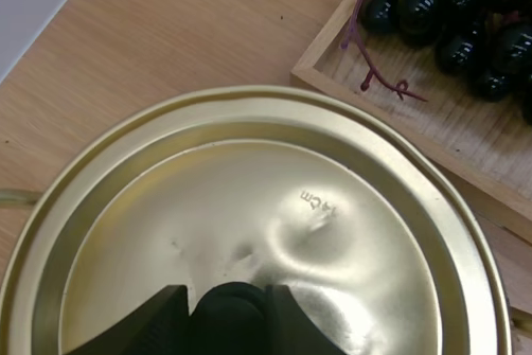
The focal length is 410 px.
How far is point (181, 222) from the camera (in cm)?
14.5
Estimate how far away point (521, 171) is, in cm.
20.3
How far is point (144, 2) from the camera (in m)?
0.243
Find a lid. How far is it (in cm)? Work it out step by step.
Position in the image: (260, 185)
Edge pixels: (32, 216), (501, 288)
Apparent size = sqrt((501 - 32)^2 + (288 - 216)^2) = 474 px
Physical size ≈ 16.1 cm
Distance from the camera = focal length * physical size / apparent size = 410 * 16.1 / 474 = 13.9 cm
